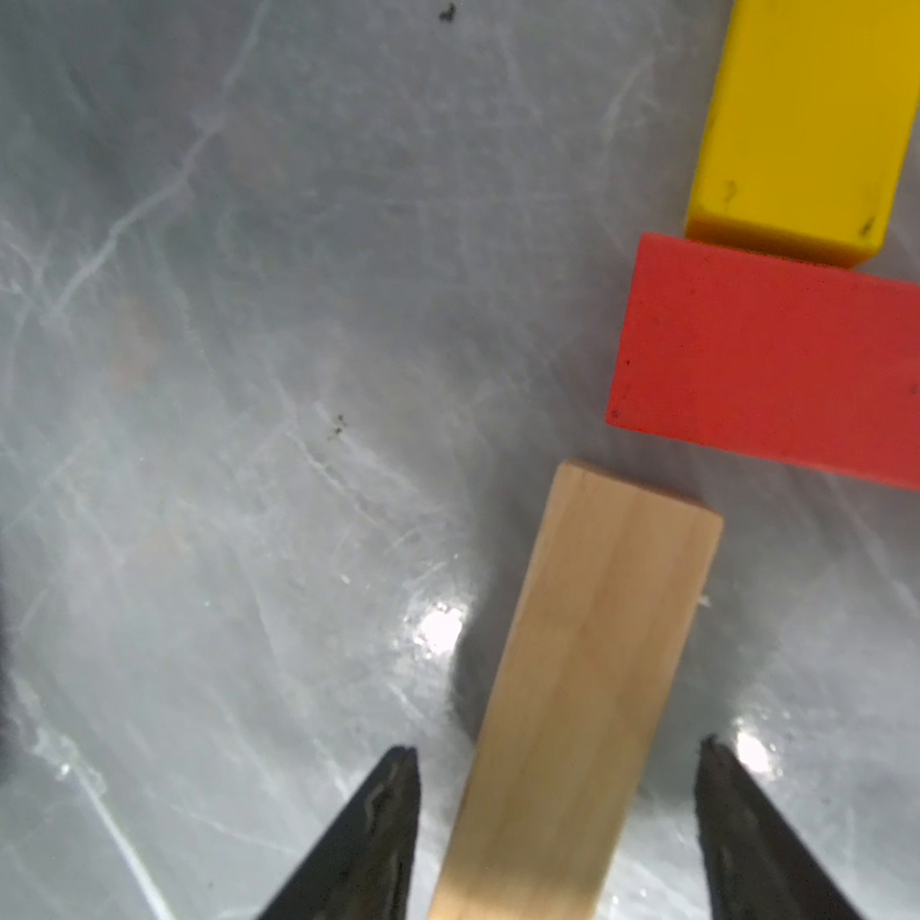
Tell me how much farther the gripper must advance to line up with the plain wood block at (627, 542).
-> 13 millimetres.
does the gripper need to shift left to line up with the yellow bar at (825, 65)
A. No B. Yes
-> A
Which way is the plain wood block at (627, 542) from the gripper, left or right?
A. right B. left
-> A
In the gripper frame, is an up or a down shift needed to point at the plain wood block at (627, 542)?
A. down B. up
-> B
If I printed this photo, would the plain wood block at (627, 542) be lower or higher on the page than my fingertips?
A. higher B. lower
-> A
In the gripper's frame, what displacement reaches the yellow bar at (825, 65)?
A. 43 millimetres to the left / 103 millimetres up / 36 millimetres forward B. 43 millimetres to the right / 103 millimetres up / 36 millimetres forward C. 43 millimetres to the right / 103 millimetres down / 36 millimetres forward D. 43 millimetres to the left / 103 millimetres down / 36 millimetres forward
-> B
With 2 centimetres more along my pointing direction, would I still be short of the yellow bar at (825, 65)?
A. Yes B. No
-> A
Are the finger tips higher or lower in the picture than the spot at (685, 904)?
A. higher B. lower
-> A
